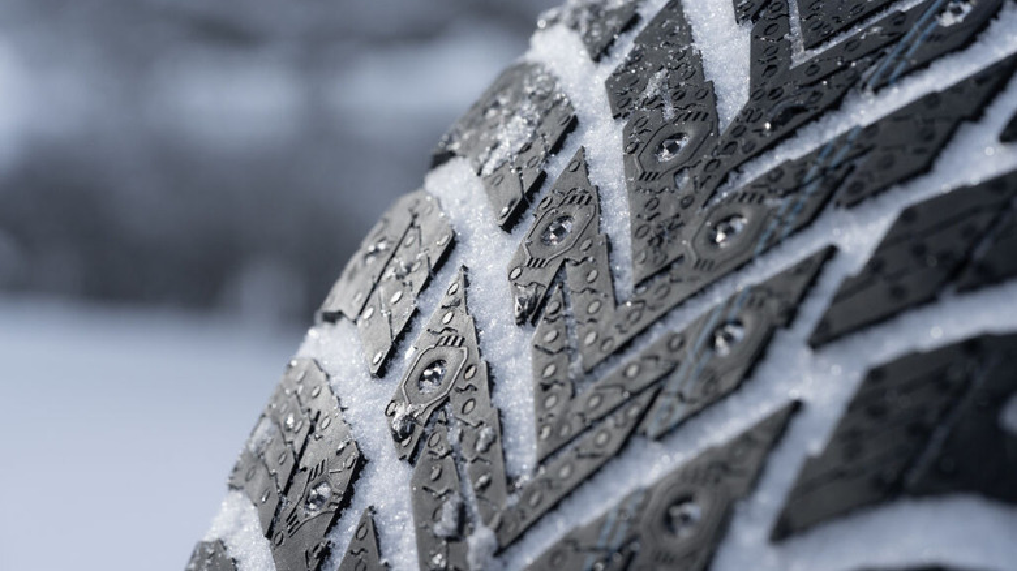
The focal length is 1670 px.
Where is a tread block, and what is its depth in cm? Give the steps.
Pixel: (668, 360)
Endpoints: (537, 412), (832, 250)
Apparent size = sqrt((832 - 537)^2 + (412 - 250)^2) = 337 px
Physical size ≈ 6.0 cm
Depth = focal length * physical size / apparent size = 1670 * 6.0 / 337 = 29.7 cm
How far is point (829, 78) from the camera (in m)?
0.326
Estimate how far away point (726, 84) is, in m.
0.345
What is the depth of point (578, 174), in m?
0.352
